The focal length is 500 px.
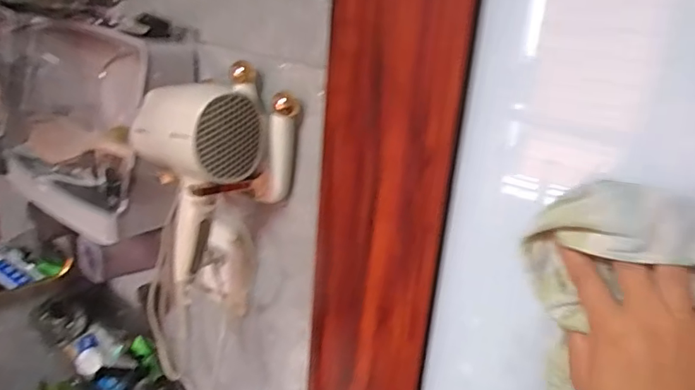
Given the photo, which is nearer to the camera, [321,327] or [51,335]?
[321,327]

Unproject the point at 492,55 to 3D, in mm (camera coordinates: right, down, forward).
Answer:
(771, -744, 2558)

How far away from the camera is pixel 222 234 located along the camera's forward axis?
0.673 metres

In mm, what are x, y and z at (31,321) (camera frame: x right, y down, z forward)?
(-571, 229, 964)

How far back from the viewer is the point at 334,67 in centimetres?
48.7

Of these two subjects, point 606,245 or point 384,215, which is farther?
point 384,215

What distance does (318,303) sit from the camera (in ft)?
1.951

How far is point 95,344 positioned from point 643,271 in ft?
2.756

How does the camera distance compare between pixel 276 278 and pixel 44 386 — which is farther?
pixel 44 386

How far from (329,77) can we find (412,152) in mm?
128

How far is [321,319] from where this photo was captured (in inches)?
23.49

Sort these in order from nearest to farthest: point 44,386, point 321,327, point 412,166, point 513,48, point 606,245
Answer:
point 606,245
point 412,166
point 321,327
point 44,386
point 513,48

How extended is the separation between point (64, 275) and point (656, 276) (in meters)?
0.981

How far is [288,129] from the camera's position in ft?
1.763

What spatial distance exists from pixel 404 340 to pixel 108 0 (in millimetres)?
537

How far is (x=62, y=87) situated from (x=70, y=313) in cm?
44.0

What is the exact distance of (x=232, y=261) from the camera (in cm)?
67.6

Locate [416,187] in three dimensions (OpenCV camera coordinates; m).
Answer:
(0.061, -0.006, 0.435)

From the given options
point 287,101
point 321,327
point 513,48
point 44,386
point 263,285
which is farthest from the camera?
point 513,48

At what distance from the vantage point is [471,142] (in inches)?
109.56

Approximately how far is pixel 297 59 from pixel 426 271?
0.870 ft

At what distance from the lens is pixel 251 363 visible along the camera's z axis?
0.740m

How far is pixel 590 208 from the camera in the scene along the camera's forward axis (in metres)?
0.321
